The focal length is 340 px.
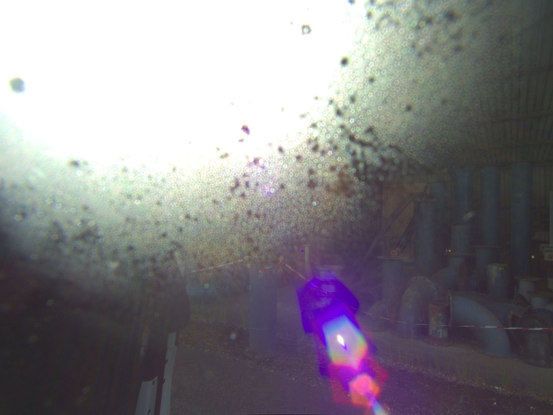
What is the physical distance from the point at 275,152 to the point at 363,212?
624 cm

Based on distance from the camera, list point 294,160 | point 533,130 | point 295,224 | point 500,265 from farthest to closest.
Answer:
point 295,224, point 294,160, point 533,130, point 500,265

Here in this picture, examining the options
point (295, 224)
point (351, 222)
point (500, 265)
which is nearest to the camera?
point (500, 265)

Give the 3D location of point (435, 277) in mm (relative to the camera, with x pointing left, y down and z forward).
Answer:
(-2675, 1122, 5611)

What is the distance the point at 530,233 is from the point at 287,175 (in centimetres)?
1532

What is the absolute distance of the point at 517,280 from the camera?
5.90m

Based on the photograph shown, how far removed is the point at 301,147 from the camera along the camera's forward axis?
14596mm

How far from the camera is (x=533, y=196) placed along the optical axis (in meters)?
5.88

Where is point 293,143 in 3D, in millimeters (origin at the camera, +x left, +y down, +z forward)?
(-757, -2638, 14576)

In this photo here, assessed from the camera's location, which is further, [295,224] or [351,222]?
[295,224]

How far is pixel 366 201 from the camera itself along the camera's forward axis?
61.5 feet

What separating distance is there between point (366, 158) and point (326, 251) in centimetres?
666

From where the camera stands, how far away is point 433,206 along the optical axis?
6.05m

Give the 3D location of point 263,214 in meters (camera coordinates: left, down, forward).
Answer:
(0.64, 0.37, 18.18)

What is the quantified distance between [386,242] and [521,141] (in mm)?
6331

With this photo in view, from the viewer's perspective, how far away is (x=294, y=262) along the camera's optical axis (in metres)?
8.03

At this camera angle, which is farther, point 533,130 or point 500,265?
point 533,130

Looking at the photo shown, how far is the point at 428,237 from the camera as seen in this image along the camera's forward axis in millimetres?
6005

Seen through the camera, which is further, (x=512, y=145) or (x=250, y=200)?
(x=250, y=200)

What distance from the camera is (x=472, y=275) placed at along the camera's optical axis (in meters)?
6.34

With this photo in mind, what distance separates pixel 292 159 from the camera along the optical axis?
17039 millimetres

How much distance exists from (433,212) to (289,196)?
15.8m

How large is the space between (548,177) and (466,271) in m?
12.4
